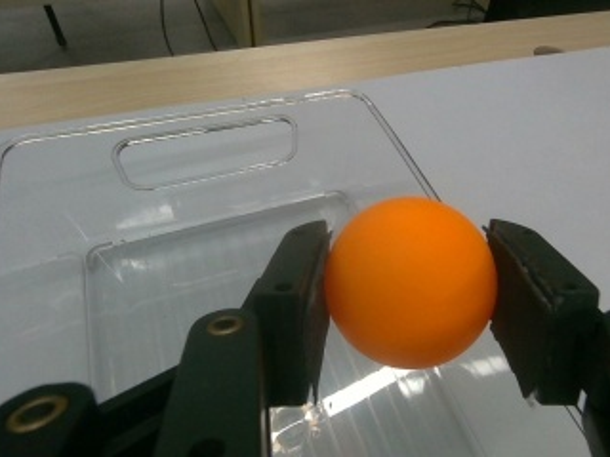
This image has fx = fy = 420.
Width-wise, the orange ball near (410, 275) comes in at 3 cm.
